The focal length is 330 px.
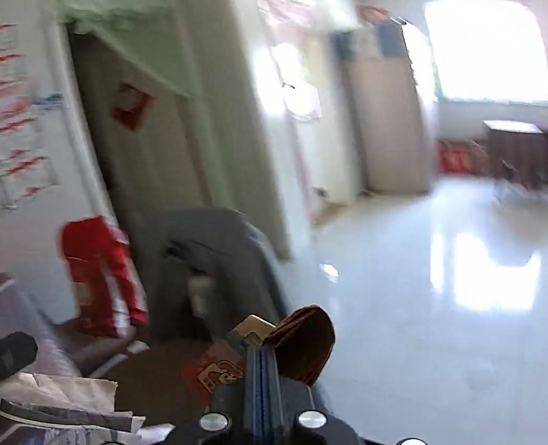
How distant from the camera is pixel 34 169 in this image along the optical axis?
4.214 feet

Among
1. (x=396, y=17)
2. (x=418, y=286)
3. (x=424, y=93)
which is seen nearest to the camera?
(x=418, y=286)

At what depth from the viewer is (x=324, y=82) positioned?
2.772 meters

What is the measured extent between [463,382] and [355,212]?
210.5 cm

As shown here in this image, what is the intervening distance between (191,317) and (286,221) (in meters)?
1.389

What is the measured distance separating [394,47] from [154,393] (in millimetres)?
3295

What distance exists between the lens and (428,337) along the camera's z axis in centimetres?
125.9

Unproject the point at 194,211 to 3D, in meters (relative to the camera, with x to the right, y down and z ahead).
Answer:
(-0.189, -0.028, 0.772)

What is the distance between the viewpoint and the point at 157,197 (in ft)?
8.234

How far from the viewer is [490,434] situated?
72.4 cm

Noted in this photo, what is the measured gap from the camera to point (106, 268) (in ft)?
3.318

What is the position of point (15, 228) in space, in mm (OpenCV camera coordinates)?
(-1229, -24, 1208)

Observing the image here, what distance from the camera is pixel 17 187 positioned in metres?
1.218

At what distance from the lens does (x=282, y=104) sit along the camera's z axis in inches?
86.29

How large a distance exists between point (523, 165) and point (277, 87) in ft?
7.643

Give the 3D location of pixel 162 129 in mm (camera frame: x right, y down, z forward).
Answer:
(-812, -716, 2270)

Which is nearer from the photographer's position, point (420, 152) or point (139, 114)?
point (139, 114)

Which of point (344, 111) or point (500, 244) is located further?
point (344, 111)

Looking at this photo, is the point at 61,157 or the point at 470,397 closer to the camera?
the point at 470,397

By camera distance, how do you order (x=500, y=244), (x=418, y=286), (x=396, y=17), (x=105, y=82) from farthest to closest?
1. (x=396, y=17)
2. (x=105, y=82)
3. (x=500, y=244)
4. (x=418, y=286)

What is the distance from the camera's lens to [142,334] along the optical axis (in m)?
1.090

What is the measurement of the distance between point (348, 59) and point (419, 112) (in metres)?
0.880

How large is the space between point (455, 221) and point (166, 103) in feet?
7.784
